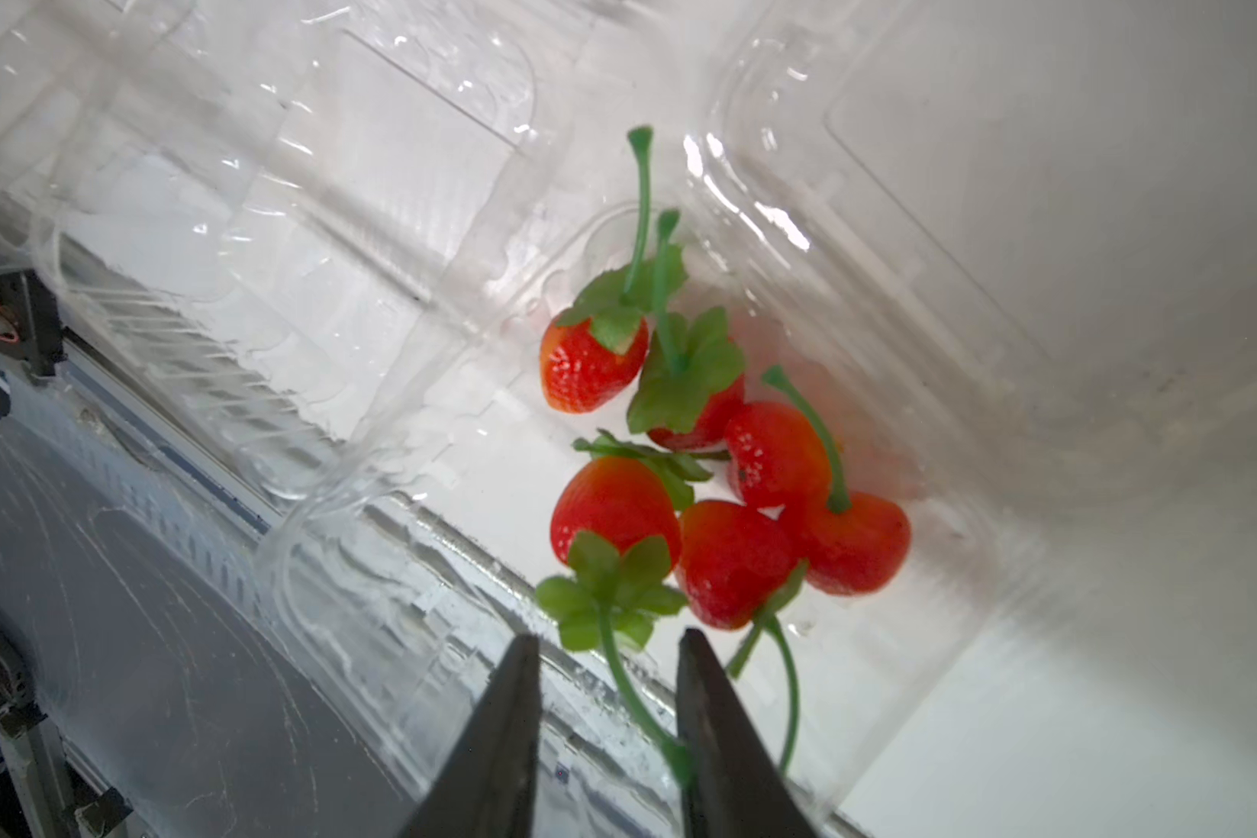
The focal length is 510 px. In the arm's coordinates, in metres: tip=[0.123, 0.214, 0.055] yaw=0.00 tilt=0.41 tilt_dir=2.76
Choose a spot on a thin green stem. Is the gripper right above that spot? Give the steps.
Thin green stem: at (839, 502)
Going straight down, the gripper lands at: (664, 514)
Offset right in the image ≈ 0.040 m
Offset up in the image ≈ 0.021 m
Image right, in the arm's axes = (cos(yaw), sin(yaw)) = (cos(0.00), sin(0.00)) = (1.000, 0.000)
Image up, in the arm's axes = (-sin(yaw), cos(yaw)) = (0.000, 1.000)
Move = offset right · image right + offset up · image up = 0.040 · (1.000, 0.000) + 0.021 · (0.000, 1.000) = (0.040, 0.021) m
Target = tip + move = (0.123, 0.214) + (0.040, 0.021) = (0.163, 0.235) m
Length of the move = √(0.040² + 0.021²) = 0.045 m
Lined up (within 0.02 m)? 0.045 ≥ 0.02, so no
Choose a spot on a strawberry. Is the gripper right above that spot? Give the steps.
Strawberry: at (737, 562)
Going straight down, the gripper lands at: (664, 514)
Offset right in the image ≈ 0.022 m
Offset up in the image ≈ 0.013 m (as if seen from straight overhead; perspective puts the point's pixel below the landing spot)
Image right, in the arm's axes = (cos(yaw), sin(yaw)) = (cos(0.00), sin(0.00)) = (1.000, 0.000)
Image up, in the arm's axes = (-sin(yaw), cos(yaw)) = (0.000, 1.000)
Move = offset right · image right + offset up · image up = 0.022 · (1.000, 0.000) + 0.013 · (0.000, 1.000) = (0.022, 0.013) m
Target = tip + move = (0.123, 0.214) + (0.022, 0.013) = (0.145, 0.227) m
Length of the move = √(0.022² + 0.013²) = 0.026 m
Lined up (within 0.02 m)? 0.026 ≥ 0.02, so no
